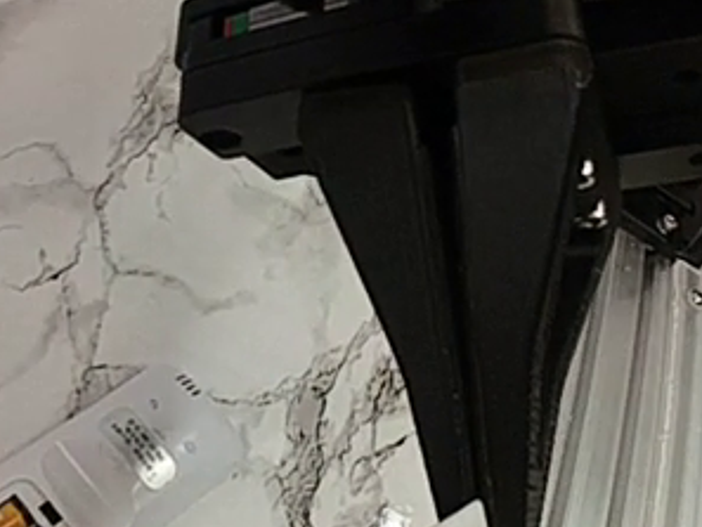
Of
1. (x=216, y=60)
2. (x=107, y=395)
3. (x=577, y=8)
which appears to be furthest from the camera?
(x=107, y=395)

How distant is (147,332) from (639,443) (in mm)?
224

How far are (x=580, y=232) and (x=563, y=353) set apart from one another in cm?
2.0

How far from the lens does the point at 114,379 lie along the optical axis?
10.50 inches

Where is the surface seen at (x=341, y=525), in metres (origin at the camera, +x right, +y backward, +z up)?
(-0.004, -0.271, -0.092)

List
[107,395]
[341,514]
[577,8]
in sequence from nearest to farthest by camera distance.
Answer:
[577,8] < [107,395] < [341,514]

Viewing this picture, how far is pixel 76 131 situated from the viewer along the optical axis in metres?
0.317

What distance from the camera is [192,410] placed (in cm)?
24.9

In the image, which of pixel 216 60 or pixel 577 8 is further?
pixel 216 60

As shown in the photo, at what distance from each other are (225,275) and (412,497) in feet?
0.364

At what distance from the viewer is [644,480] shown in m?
0.336

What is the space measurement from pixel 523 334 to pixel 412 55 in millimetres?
46

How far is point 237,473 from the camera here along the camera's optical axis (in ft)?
0.876

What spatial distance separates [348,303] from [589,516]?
5.34 inches

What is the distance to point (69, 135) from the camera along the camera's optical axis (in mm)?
314

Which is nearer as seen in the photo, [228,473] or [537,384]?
[537,384]

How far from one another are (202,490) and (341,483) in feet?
0.187

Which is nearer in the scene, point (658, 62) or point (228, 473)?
point (658, 62)

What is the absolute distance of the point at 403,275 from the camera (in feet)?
0.397

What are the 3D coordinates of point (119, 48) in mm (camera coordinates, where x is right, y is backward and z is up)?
(-109, -352, 99)

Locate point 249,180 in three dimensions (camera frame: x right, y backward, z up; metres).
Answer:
(-0.044, -0.341, 0.035)

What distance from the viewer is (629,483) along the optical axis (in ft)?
1.086

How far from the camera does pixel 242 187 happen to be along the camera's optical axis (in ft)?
1.107
